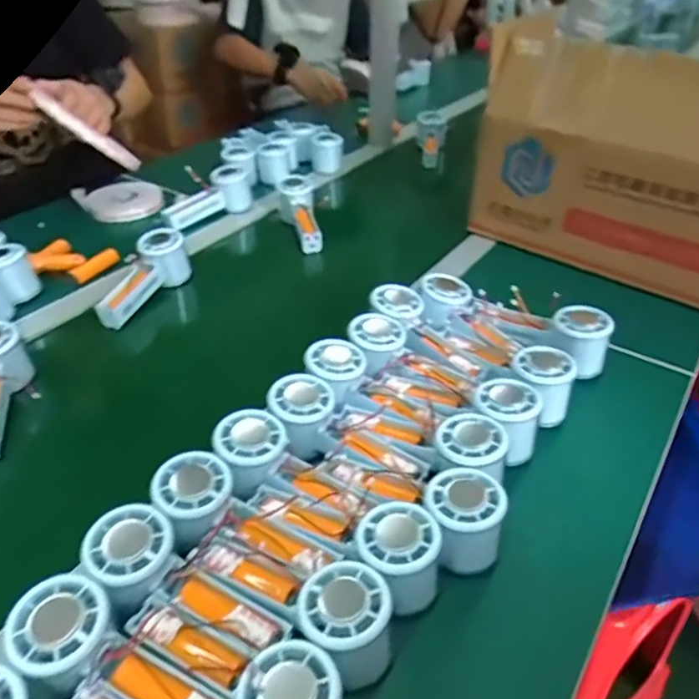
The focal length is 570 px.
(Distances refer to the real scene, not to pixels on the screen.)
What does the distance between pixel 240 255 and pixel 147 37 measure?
100.2 cm

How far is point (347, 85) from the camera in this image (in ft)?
4.746

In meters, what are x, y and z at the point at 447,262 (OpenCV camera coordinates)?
(0.181, -0.160, 1.059)

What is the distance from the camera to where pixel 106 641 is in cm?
35.0

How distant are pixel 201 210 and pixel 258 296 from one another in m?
0.183

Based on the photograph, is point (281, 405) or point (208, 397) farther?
point (208, 397)

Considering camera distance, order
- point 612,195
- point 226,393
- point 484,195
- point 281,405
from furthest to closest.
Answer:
point 226,393 → point 484,195 → point 612,195 → point 281,405

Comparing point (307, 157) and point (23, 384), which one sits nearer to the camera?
point (23, 384)

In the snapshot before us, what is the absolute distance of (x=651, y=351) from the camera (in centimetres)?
84.0

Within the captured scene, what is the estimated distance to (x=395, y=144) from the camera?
3.886 ft

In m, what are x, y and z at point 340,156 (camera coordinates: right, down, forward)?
(-0.016, -0.347, 1.029)

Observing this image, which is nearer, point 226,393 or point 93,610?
point 93,610

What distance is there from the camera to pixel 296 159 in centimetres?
103.6

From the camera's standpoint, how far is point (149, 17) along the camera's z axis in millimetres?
1539

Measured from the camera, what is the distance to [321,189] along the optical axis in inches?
43.34

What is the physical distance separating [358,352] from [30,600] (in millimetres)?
322

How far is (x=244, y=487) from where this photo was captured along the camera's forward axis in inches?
17.99

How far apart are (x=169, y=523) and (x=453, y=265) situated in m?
0.774

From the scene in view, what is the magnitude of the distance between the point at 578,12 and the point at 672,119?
245 millimetres

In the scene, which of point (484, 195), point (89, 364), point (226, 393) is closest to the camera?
point (484, 195)

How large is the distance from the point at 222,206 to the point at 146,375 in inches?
12.51

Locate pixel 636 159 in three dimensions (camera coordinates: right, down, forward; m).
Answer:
(0.324, -0.214, 0.646)

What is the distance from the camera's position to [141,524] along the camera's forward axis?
394 mm
